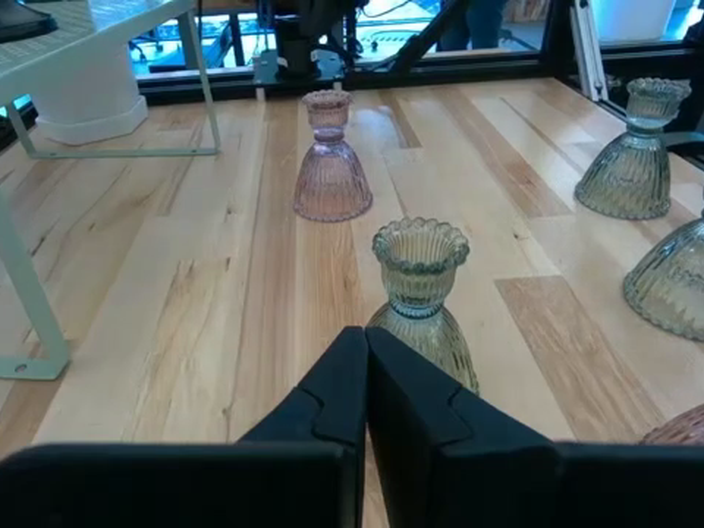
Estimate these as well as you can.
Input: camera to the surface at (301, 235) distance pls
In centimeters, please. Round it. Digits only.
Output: 38
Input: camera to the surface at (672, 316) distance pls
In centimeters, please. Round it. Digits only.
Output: 29
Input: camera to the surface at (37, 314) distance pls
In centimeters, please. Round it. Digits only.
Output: 24
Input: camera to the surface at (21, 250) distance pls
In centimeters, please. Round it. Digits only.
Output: 22
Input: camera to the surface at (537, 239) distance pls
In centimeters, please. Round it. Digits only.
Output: 37
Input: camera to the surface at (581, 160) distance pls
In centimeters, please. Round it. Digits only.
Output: 48
